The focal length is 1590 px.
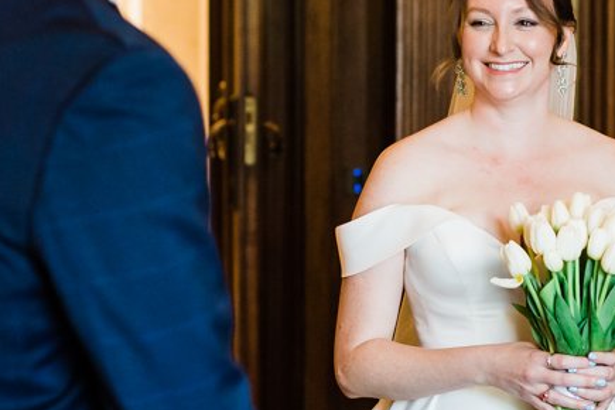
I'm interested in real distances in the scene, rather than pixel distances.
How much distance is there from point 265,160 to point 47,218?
3819 mm

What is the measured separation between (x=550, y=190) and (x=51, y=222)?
1.64 meters

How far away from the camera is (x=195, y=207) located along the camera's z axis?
1313 mm

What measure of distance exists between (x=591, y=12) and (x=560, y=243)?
8.63 ft

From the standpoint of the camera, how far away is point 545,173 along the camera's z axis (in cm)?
281

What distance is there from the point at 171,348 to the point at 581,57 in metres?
3.77

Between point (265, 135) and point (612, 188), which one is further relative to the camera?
point (265, 135)

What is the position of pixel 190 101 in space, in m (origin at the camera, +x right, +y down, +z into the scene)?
(-0.10, -0.09, 1.32)

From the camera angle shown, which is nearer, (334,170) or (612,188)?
(612,188)

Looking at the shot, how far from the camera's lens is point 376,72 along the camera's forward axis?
5026mm

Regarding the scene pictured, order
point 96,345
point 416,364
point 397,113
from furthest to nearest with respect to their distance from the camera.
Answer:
point 397,113 → point 416,364 → point 96,345

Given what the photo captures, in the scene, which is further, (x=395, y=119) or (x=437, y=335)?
(x=395, y=119)

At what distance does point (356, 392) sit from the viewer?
2.75 meters

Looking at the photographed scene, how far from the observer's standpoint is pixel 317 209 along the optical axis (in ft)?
16.6

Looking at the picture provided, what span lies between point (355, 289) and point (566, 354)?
1.42 feet

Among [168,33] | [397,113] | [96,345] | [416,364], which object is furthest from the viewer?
[168,33]

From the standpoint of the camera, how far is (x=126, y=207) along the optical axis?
1.27m

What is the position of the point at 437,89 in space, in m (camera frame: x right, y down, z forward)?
(0.37, -0.33, 4.48)

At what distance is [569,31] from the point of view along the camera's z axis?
289 cm

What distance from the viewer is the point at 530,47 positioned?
2774 mm

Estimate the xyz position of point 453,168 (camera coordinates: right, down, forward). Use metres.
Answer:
(0.26, -0.06, 2.81)

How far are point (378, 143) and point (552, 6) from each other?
2.24 metres

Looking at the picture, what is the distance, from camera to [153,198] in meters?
1.28
